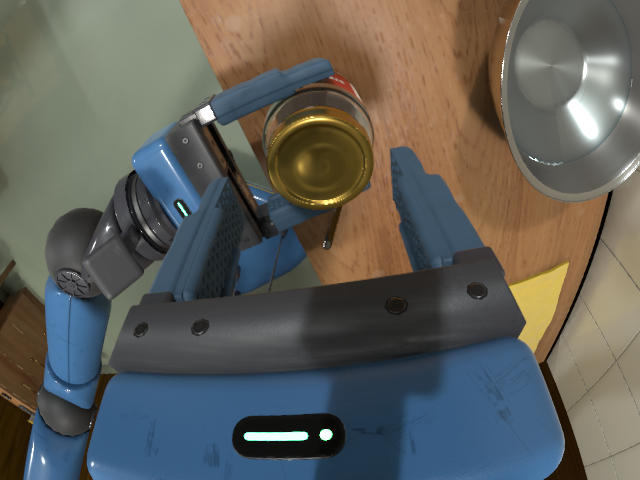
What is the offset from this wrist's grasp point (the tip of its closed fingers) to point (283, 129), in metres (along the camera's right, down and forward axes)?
(-0.015, -0.030, 0.001)

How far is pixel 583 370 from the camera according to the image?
43.1 centimetres

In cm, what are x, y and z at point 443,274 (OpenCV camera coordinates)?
(2.7, 0.8, 6.5)

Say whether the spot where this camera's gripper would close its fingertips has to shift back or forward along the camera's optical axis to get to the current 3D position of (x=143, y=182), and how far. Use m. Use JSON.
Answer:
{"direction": "forward", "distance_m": 0.022}

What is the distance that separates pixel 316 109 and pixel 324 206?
0.188ft

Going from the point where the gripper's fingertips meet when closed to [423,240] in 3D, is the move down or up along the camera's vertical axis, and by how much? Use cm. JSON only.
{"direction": "down", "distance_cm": 2.7}

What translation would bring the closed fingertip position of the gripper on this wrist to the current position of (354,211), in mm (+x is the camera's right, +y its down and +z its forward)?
(39, -3, 166)

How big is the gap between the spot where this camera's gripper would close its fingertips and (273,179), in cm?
3.1

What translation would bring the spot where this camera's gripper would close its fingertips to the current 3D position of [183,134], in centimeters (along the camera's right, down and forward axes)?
(-7.4, -3.4, 0.9)

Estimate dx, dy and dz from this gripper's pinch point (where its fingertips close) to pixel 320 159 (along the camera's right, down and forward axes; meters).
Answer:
(0.004, -0.017, 0.014)

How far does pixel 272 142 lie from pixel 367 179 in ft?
0.185

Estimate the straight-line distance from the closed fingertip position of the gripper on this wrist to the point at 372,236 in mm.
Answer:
199

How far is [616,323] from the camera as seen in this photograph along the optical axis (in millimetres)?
324

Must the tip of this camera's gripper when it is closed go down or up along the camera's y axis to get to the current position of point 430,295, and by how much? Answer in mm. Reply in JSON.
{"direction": "down", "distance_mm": 38}

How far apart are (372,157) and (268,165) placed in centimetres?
5.6

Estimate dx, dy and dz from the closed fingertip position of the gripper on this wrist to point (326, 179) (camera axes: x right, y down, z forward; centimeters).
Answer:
(0.7, -0.7, 2.2)

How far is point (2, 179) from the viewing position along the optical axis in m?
1.061

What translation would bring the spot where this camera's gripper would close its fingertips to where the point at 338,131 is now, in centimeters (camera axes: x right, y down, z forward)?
(1.3, -2.9, 0.4)

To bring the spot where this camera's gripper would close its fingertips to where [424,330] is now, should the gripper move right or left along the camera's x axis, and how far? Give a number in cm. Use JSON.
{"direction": "right", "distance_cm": 2.3}

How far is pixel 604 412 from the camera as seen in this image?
0.343 meters
